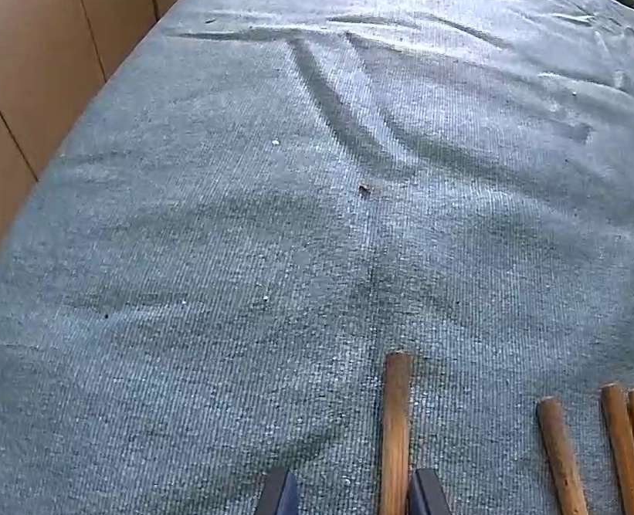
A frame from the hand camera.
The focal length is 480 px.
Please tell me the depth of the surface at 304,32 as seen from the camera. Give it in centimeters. 24.3
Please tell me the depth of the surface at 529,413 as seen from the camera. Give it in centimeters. 13.2
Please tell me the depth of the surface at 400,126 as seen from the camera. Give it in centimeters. 20.1
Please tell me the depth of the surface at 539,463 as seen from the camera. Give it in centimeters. 12.3
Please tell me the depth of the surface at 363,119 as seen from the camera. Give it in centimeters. 20.2
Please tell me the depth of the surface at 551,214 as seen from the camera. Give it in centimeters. 17.9
